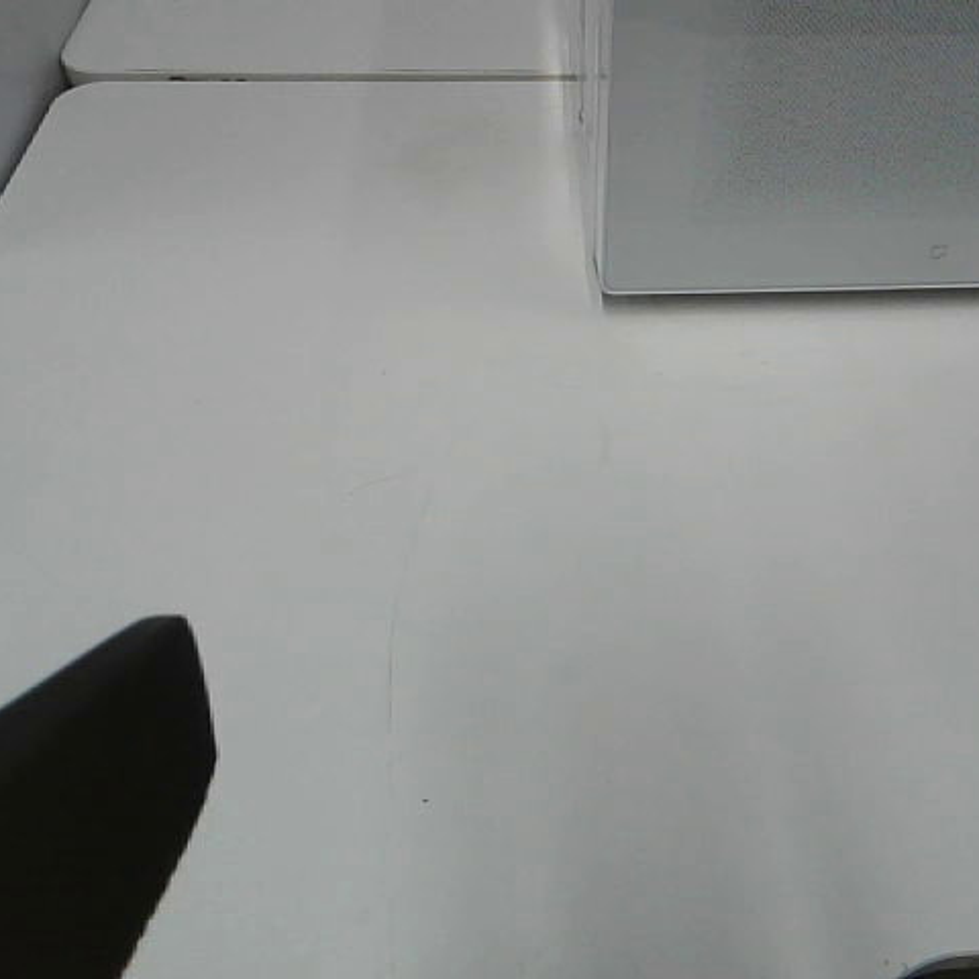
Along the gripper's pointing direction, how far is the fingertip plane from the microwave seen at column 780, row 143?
Estimated 396 millimeters.

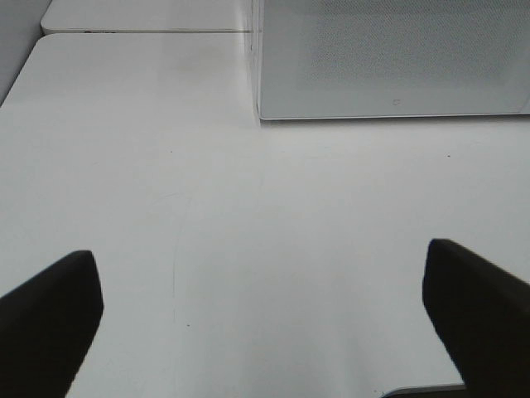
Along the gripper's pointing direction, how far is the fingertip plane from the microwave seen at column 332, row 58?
Estimated 396 millimeters.

